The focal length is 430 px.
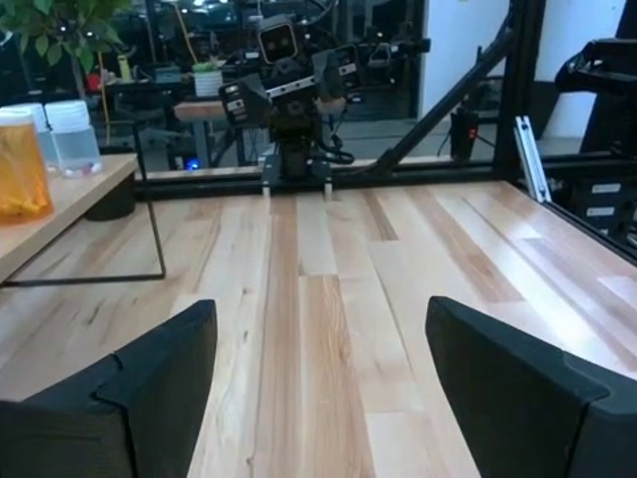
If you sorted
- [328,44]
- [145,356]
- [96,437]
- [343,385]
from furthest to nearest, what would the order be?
1. [328,44]
2. [343,385]
3. [145,356]
4. [96,437]

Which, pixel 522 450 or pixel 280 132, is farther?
pixel 280 132

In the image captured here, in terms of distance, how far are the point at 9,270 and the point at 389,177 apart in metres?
0.643

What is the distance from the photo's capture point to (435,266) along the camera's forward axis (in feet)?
1.665

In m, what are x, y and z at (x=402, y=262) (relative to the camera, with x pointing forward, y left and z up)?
(0.516, -0.098, -0.027)

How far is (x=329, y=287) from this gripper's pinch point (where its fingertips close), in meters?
0.360

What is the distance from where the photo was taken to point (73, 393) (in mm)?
57

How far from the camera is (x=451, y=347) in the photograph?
3.76 inches

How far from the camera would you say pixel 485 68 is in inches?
28.77

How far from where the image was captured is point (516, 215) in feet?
2.084

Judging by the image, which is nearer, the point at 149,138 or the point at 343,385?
the point at 343,385

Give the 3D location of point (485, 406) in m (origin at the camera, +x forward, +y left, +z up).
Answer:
(0.084, -0.031, -0.032)

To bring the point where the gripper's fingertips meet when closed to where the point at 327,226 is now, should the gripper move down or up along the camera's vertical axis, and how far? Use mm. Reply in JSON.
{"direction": "up", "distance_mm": 38}

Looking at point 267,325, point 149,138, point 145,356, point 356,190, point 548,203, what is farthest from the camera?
point 149,138

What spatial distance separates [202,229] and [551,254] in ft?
1.499

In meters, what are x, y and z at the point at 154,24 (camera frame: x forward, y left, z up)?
(3.528, 1.391, 1.818)

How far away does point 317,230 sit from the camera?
61.0 cm

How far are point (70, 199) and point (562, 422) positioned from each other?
12.94 inches

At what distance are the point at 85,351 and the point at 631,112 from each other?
877mm

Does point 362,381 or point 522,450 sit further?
point 362,381

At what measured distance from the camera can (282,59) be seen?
22.25 inches

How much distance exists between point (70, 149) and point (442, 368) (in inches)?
14.36

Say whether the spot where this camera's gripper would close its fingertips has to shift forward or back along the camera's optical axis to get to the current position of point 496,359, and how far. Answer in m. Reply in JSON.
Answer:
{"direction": "back", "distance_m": 0.030}

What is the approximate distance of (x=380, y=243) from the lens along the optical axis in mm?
564

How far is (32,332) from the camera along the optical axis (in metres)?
0.398

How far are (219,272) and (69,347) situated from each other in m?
0.178

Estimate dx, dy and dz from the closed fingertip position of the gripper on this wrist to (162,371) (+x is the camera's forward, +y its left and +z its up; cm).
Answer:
(-4.2, 2.6, -0.1)
